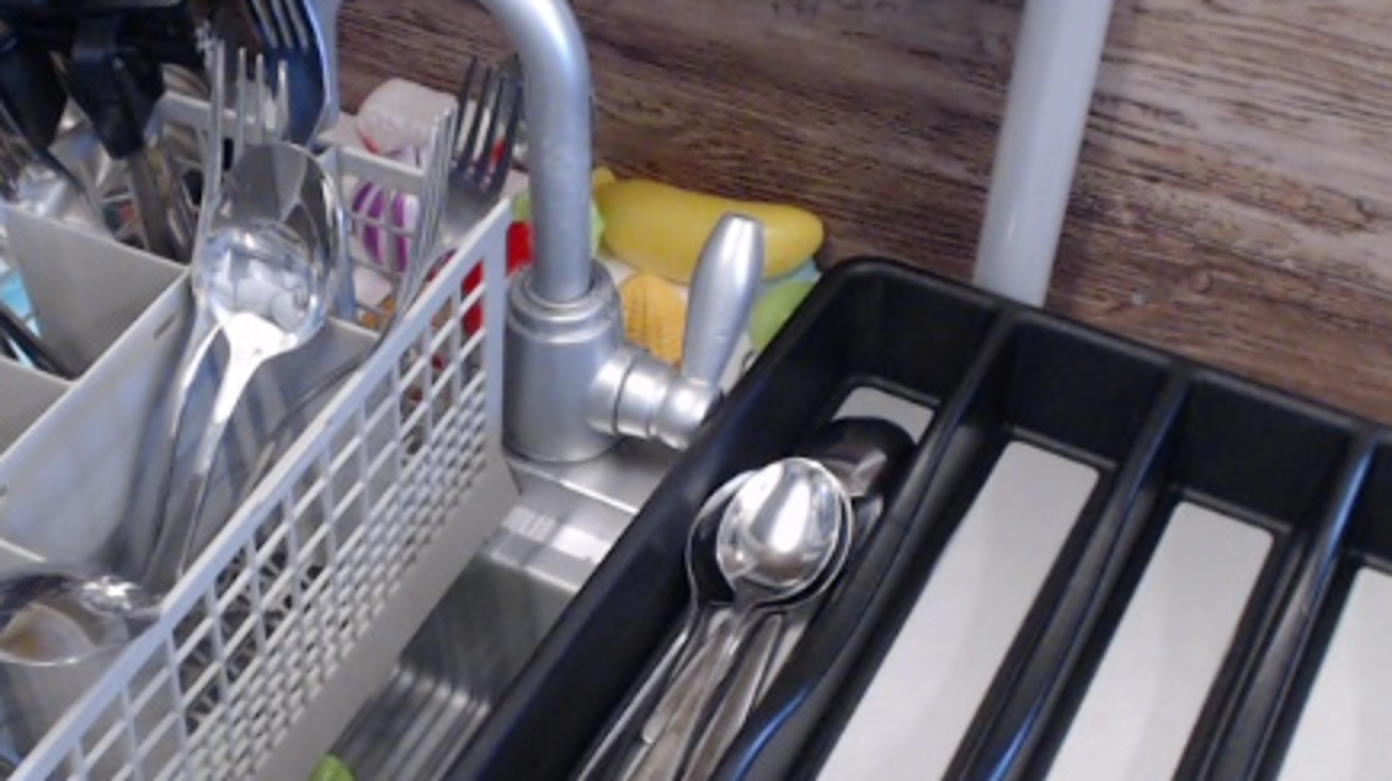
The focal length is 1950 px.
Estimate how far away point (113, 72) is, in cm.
54.4
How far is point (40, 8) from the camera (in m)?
0.528
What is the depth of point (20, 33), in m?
0.553
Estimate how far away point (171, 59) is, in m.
0.547
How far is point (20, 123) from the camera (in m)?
0.582
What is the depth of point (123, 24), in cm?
54.4
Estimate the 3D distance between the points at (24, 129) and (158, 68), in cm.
4.6
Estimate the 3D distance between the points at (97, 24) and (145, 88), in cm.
4.7
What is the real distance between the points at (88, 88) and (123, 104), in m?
0.011
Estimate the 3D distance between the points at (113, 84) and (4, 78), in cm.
4.3
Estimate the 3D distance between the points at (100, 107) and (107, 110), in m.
0.002
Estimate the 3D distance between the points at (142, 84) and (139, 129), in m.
0.018
